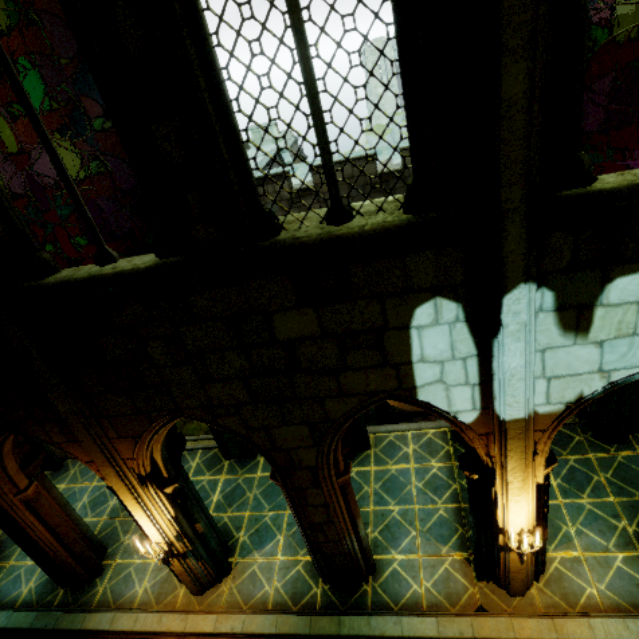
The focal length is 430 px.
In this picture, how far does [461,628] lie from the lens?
735 centimetres

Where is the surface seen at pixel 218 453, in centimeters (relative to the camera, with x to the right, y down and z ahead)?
(-274, 357, 1197)

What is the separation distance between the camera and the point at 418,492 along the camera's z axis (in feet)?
31.6

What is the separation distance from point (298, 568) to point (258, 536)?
1222mm

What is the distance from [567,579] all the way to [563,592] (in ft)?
0.82

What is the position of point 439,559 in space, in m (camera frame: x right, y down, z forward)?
(2.29, 4.50, 8.43)

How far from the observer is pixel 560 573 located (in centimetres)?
775

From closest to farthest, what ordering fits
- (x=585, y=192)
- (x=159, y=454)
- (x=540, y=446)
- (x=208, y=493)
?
(x=585, y=192)
(x=540, y=446)
(x=159, y=454)
(x=208, y=493)

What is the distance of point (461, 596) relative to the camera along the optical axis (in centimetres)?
785

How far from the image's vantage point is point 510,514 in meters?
6.39

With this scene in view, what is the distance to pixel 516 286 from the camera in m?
4.30

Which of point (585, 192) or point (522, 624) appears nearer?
point (585, 192)

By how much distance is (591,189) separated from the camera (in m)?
3.78

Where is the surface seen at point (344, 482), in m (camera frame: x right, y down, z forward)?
(0.40, 2.55, 6.98)

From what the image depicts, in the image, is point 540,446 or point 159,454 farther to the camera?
point 159,454

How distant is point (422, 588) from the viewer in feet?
26.6

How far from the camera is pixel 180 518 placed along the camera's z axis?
311 inches

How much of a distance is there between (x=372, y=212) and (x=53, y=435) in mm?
5941

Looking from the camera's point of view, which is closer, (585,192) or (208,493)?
(585,192)

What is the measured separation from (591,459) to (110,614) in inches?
405

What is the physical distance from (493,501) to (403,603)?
2.97 m

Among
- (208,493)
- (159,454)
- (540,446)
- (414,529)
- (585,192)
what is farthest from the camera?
(208,493)

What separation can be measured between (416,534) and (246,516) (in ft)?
12.6
